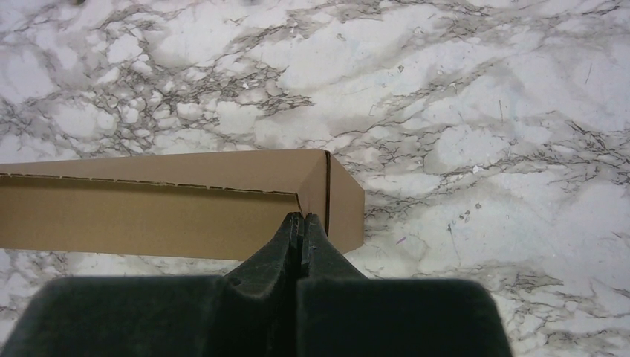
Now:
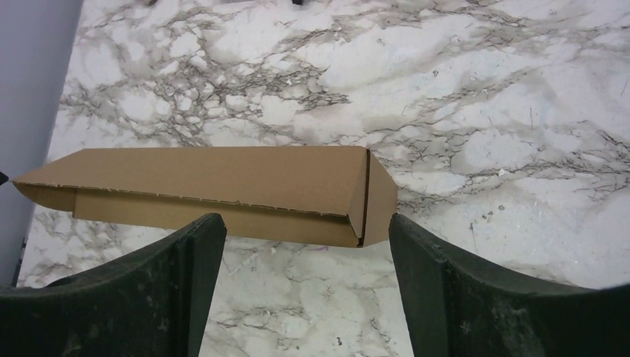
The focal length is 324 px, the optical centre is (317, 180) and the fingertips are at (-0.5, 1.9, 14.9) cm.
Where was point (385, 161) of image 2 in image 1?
[356, 165]
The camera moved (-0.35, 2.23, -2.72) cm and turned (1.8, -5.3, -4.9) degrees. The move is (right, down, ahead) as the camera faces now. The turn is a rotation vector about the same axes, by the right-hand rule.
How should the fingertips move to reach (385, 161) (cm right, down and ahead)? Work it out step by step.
Same point in image 1: (356, 165)
Lens distortion: small
Corrected for the turn = (356, 165) rotated by (-1.8, 5.3, 4.9) degrees = (387, 180)
Parallax in y = 180 - 161 = 19 px
Pixels from centre = 180 - 180 = 0 px
Depth = (focal length × move down - pixels from centre × move ahead) / parallax = (324 × 2.23 - 0 × (-2.72)) / 19 = (722.52 - 0) / 19 = 722.52 / 19 = 38.0 cm
Right of the camera = (x - centre x) × depth / focal length = (385 - 317) × 38.0 / 324 = 8.0 cm
Down from the camera = (y - centre y) × depth / focal length = (161 - 180) × 38.0 / 324 = -2.2 cm
Offset = (right, down, depth) - fingertips = (8.0, -2.2, 38.0) - (-0.5, 1.9, 14.9) = (8.5, -4.1, 23.1) cm
Between the fingers? no
